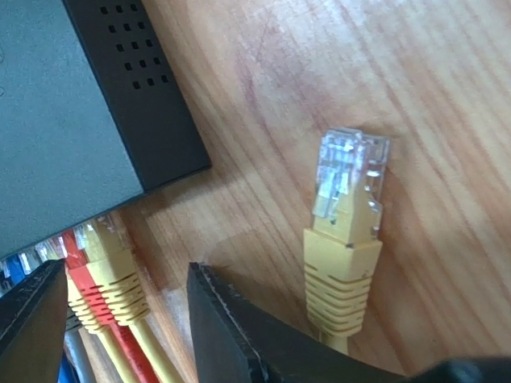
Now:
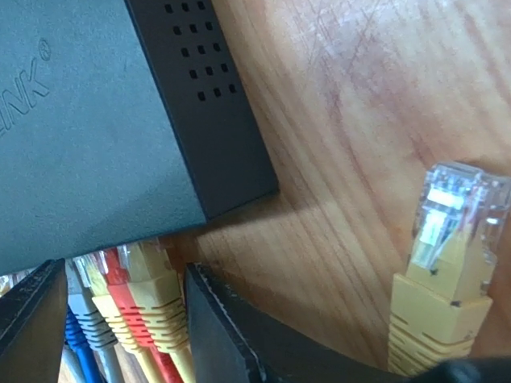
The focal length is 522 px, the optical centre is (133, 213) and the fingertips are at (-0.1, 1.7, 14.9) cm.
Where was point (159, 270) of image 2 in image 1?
[112, 248]
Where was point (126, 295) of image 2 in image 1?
[86, 276]
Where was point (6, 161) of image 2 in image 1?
out of view
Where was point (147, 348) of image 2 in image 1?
[107, 326]
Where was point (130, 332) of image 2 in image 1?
[92, 313]
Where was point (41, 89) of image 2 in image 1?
out of view
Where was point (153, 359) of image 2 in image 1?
[114, 336]
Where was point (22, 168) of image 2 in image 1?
out of view
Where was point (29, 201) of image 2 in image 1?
out of view
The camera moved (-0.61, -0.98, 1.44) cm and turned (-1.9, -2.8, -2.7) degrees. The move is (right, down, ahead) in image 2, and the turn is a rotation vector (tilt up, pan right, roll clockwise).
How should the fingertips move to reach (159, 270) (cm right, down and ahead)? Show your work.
Match in image 1: (112, 248)
Lens distortion: small
With the camera's turn undone = (112, 248) rotated by (1.9, 2.8, 2.7) degrees = (136, 230)
Shift in y = 230 - 270 = -40 px
Pixels from centre = 230 - 213 = 17 px
Depth = (focal length * move down - pixels from centre * move ahead) / shift = (522 * (-0.98) - 17 * 1.44) / (-40) = (-511.56 - 24.48) / (-40) = -536.04 / (-40) = 13.4 cm
Right of the camera = (x - centre x) * depth / focal length = (159 - 133) * 13.4 / 522 = 0.7 cm
Down from the camera = (y - centre y) * depth / focal length = (270 - 213) * 13.4 / 522 = 1.5 cm
From the fingertips = (right, down, depth) - fingertips = (0.7, 1.5, 13.4) - (-0.1, 1.7, 14.9) = (0.8, -0.2, -1.5) cm
If I closed now, would that point be between the fingertips? maybe
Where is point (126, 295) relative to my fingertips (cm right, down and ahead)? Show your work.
Match in image 1: (86, 276)
Lens distortion: small
With the camera's turn undone = (86, 276) rotated by (1.9, 2.8, 2.7) degrees = (109, 257)
Shift in y = 257 - 295 = -38 px
Pixels from centre = 257 - 213 = 44 px
Depth = (focal length * move down - pixels from centre * move ahead) / shift = (522 * (-0.98) - 44 * 1.44) / (-38) = (-511.56 - 63.36) / (-38) = -574.92 / (-38) = 15.1 cm
Right of the camera = (x - centre x) * depth / focal length = (126 - 133) * 15.1 / 522 = -0.2 cm
Down from the camera = (y - centre y) * depth / focal length = (295 - 213) * 15.1 / 522 = 2.4 cm
From the fingertips = (right, down, depth) - fingertips = (-0.2, 2.4, 15.1) - (-0.1, 1.7, 14.9) = (-0.1, 0.7, 0.2) cm
If I closed now, would that point be between the fingertips? yes
